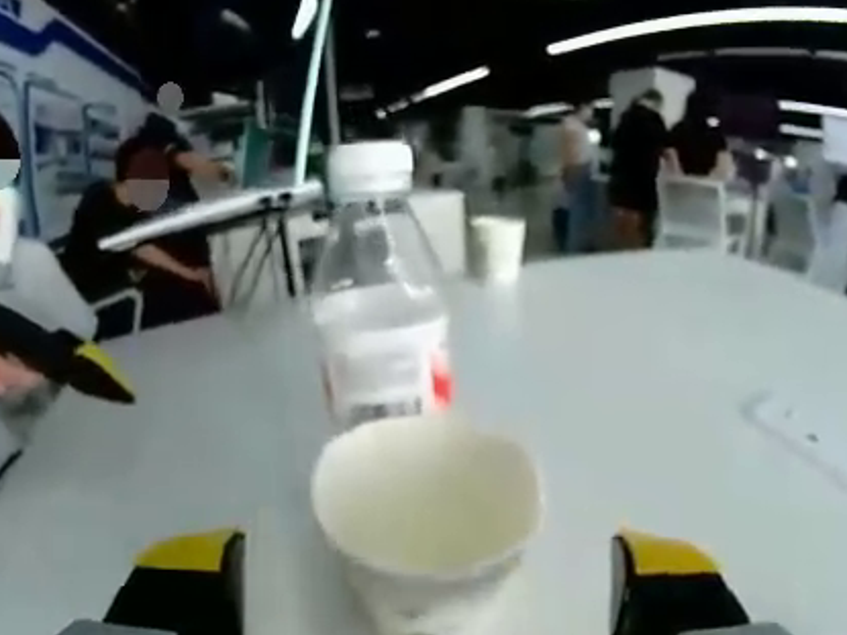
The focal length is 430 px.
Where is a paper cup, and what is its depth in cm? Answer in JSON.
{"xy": [499, 237], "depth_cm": 55.4}
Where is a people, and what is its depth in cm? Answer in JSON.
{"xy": [639, 141], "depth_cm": 267.3}
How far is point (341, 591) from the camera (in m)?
0.172
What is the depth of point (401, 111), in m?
4.073
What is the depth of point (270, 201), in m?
0.437
